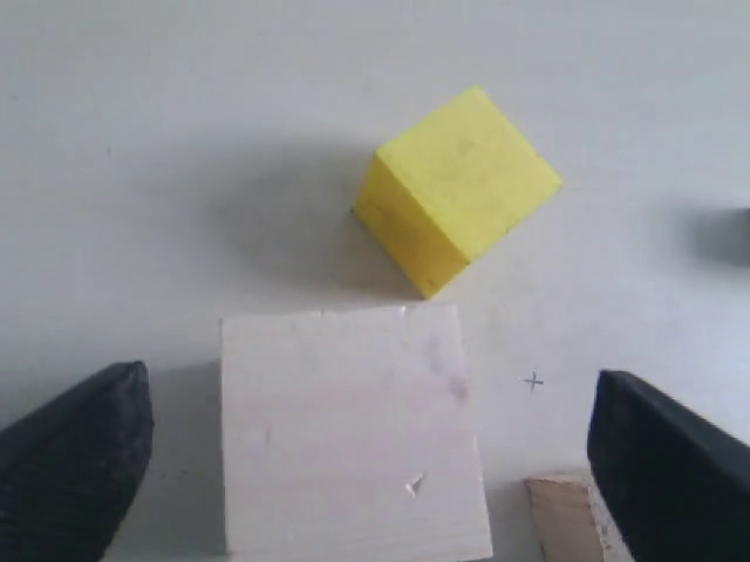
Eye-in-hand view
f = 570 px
**Question:** In a top-to-bottom list of what's in the photo, would the yellow cube near (449, 186) be placed after the small wood cube near (353, 459)?
**Answer:** No

**Question:** Scanning the photo from top to bottom, do you reach the yellow cube near (449, 186) before the small wood cube near (353, 459)?
**Answer:** Yes

